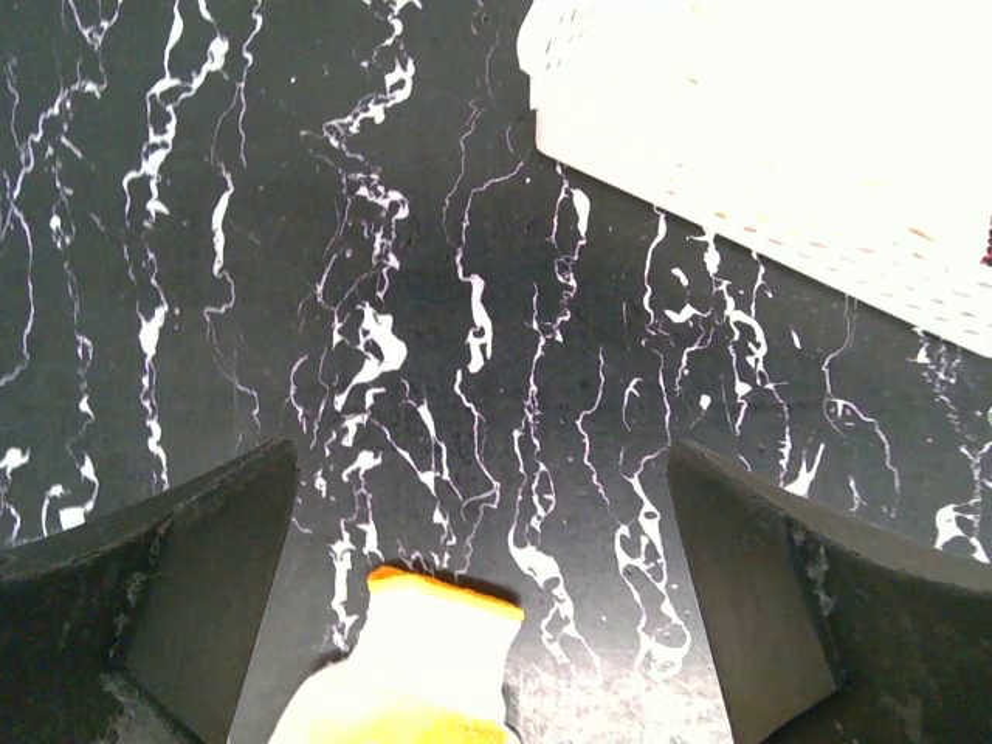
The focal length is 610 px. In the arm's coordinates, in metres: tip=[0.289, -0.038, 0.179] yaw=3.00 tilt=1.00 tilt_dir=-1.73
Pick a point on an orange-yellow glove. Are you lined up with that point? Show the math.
Orange-yellow glove: at (411, 682)
Going straight down, the gripper lands at: (479, 454)
Error right in the picture ≈ -0.033 m
Error up in the picture ≈ -0.111 m
Picture right, in the arm's axes = (cos(yaw), sin(yaw)) = (cos(3.00), sin(3.00)) = (-0.990, 0.141)
Picture up, in the arm's axes = (-sin(yaw), cos(yaw)) = (-0.141, -0.990)
Move = error right * picture right + error up * picture up = -0.033 * (-0.990, 0.141) + (-0.111) * (-0.141, -0.990) = (0.048, 0.105) m
New position = tip + move = (0.289, -0.038) + (0.048, 0.105) = (0.337, 0.067) m
Distance to move = sqrt(0.048^2 + 0.105^2) = 0.115 m
Lined up (within 0.02 m)? 0.115 >= 0.02, so no
